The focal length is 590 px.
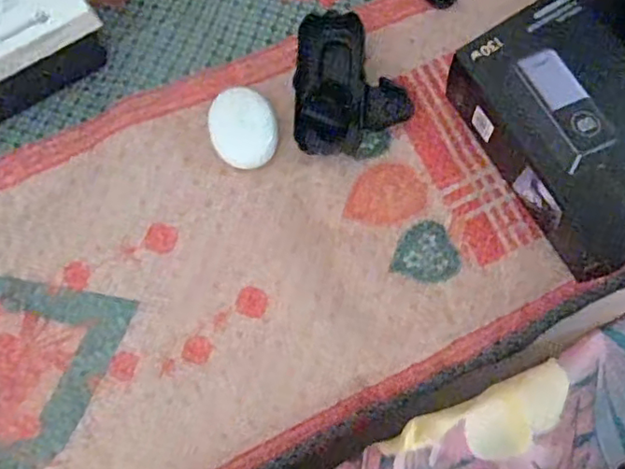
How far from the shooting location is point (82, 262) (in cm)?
44.9

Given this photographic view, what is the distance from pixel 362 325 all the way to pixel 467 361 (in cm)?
9.1

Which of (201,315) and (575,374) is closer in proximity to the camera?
(575,374)

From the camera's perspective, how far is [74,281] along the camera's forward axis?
1.465 ft

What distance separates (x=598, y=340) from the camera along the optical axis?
15.43 inches

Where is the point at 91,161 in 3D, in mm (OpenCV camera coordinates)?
(-160, -54, 465)

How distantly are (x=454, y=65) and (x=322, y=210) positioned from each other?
5.68 inches

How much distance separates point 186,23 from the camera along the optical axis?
0.494 metres

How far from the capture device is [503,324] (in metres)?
0.437

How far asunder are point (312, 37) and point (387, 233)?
0.533ft

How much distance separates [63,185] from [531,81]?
1.131ft

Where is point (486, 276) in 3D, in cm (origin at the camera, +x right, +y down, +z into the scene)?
(13.1, 3.1, 43.1)

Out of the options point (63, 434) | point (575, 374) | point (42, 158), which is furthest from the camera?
point (42, 158)

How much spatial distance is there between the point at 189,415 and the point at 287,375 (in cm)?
7.1

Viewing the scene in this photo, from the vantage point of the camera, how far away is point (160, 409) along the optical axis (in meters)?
0.427

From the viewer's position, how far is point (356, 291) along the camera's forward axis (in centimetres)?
43.5

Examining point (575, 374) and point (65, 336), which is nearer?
point (575, 374)

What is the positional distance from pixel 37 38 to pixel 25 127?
8.4 centimetres

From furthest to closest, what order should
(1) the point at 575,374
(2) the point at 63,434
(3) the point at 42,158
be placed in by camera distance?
(3) the point at 42,158 > (2) the point at 63,434 > (1) the point at 575,374

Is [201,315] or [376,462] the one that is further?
[201,315]

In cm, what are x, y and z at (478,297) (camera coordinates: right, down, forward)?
(12.6, 4.7, 43.1)

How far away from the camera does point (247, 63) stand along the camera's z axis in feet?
1.586

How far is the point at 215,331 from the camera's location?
43.5 cm
